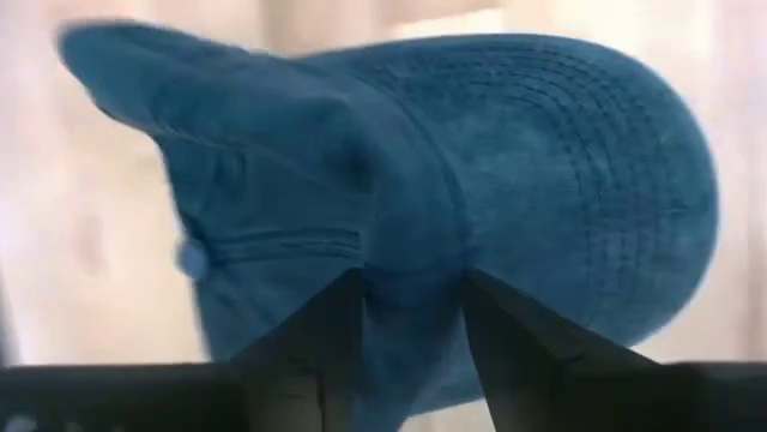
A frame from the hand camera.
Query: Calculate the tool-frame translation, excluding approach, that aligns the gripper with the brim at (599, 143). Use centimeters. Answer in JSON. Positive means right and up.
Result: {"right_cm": 5.6, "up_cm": 3.5}
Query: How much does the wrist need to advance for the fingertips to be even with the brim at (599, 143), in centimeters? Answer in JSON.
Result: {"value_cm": 2.3}
